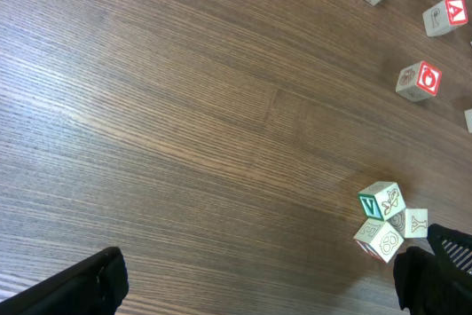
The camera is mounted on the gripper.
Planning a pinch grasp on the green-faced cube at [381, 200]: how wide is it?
~1.6 inches
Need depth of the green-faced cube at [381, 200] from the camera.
~11.2 inches
